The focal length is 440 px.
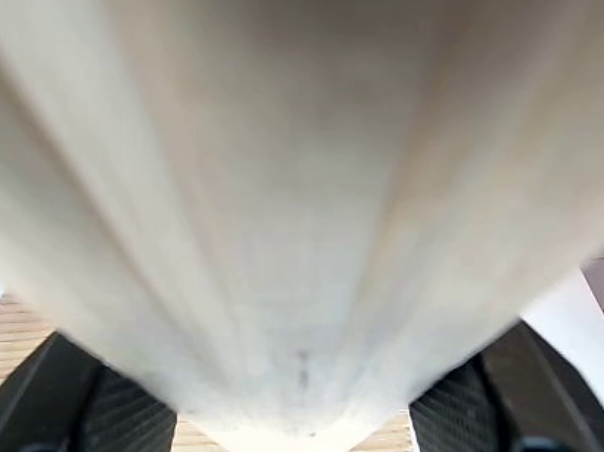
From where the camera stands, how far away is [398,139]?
44mm

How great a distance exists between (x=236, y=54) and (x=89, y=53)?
0.014 metres

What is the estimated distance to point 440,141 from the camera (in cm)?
4.6

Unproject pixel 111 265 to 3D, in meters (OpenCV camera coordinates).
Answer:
(-0.023, 0.005, 0.052)

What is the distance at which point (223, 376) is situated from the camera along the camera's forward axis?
64 mm

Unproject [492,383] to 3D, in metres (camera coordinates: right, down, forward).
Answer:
(0.025, 0.020, 0.060)

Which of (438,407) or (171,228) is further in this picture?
(438,407)

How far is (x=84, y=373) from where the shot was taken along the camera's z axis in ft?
0.193

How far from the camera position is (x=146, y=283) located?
0.054 metres

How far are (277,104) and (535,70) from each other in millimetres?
25

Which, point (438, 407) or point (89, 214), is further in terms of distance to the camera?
point (438, 407)

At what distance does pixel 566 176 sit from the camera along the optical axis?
50mm

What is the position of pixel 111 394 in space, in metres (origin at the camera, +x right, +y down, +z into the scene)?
(-0.026, 0.023, 0.061)

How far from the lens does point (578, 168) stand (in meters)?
0.050

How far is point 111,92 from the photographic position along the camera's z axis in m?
0.042

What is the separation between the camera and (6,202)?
0.155ft

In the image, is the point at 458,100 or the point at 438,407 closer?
the point at 458,100

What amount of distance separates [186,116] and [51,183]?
0.017 meters

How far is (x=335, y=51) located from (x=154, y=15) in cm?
1.7
